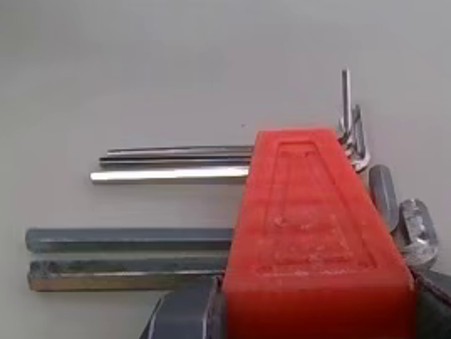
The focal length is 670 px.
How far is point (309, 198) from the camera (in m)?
0.108
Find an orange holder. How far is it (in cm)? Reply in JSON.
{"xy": [316, 240], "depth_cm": 10.0}
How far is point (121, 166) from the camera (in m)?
0.136
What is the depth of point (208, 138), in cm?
14.1
